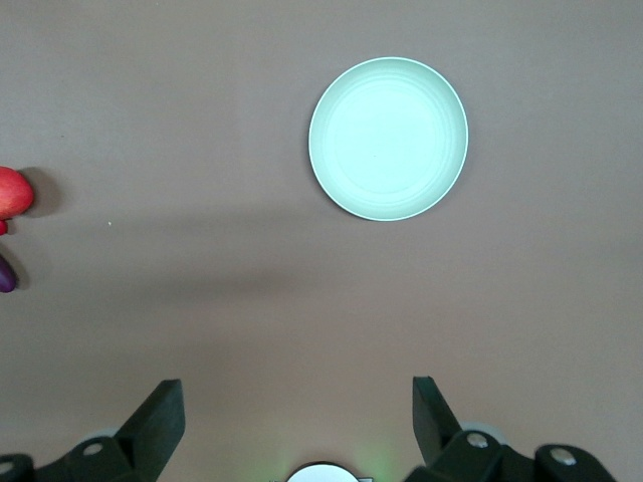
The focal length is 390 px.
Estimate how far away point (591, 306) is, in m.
0.63
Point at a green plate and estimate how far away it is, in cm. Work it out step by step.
Position in the image: (388, 138)
Edges: (387, 57), (387, 220)
Span in pixels = 220 - 57 = 163 px
True span ≈ 22.6 cm
Depth = focal length × true span / span in pixels = 390 × 22.6 / 163 = 54.1 cm
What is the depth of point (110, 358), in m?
0.64
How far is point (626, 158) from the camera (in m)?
0.57
